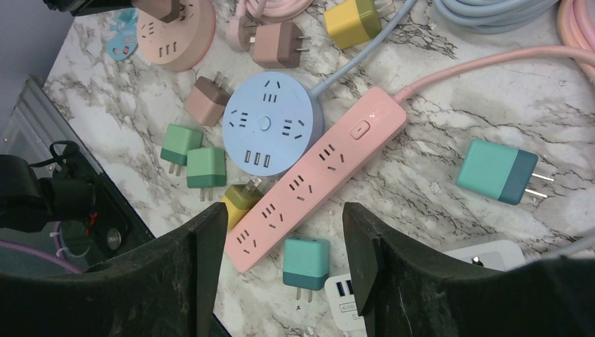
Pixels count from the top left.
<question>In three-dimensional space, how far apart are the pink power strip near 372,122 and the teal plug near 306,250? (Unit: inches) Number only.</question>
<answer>5.3</answer>
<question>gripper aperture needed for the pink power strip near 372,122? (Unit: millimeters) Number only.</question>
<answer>46</answer>
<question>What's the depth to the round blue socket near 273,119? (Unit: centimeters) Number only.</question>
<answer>30.8</answer>
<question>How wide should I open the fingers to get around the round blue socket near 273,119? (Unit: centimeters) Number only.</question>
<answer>10.8</answer>
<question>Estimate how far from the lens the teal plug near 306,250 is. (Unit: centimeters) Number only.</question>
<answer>29.1</answer>
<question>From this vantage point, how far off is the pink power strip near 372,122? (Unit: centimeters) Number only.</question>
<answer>26.8</answer>
